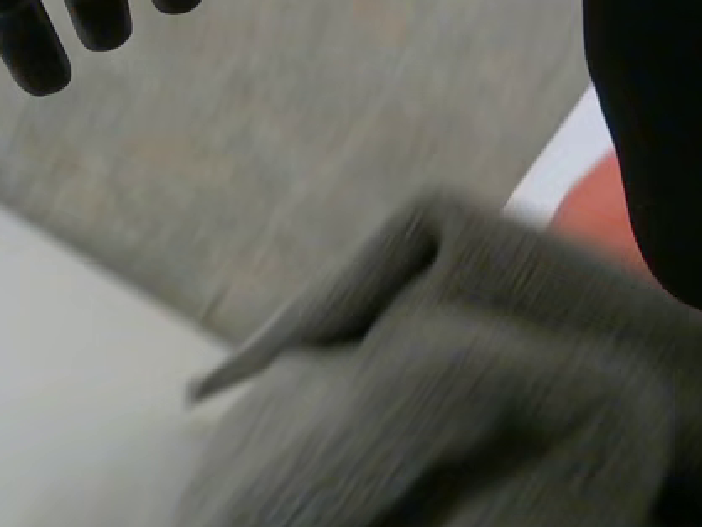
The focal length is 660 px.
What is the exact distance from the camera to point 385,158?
47.8cm

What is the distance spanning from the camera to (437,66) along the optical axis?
0.460 m

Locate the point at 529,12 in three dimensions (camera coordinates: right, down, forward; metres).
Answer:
(0.118, -0.166, 0.439)

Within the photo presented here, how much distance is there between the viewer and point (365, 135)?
47.2cm

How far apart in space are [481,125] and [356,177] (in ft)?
0.313

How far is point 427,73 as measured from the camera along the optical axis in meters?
0.461

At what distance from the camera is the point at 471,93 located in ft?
1.529

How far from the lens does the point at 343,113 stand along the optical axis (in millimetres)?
465

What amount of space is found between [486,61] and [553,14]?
51 mm

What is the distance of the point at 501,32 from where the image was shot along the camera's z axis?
448 millimetres

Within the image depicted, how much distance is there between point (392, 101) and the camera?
18.31 inches

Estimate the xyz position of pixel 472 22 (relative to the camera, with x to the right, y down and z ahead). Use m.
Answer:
(0.082, -0.164, 0.447)

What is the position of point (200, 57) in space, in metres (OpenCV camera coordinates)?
(-0.106, -0.145, 0.453)

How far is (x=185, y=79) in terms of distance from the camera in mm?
460

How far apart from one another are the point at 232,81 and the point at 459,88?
0.160 metres
